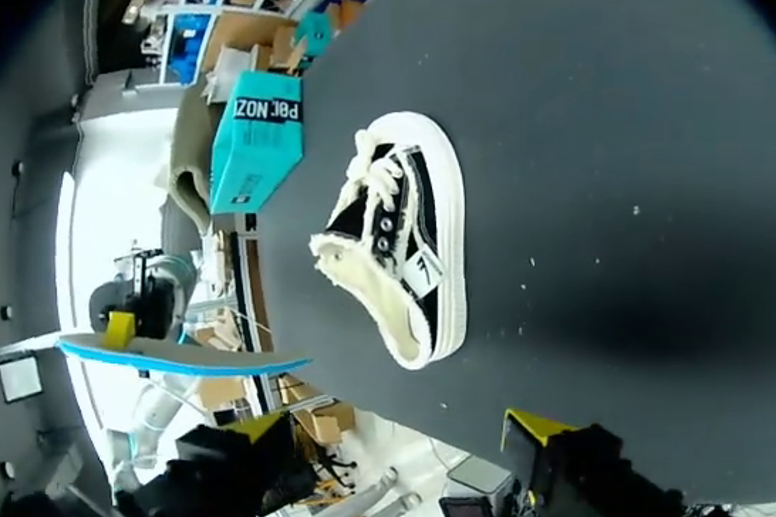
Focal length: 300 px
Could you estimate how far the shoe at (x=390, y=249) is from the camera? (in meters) roughly 0.23m
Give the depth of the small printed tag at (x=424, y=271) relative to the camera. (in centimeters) roughly 25cm
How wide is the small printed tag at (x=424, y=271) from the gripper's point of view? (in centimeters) roughly 3cm
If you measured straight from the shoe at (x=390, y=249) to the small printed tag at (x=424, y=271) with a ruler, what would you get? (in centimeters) roughly 4cm
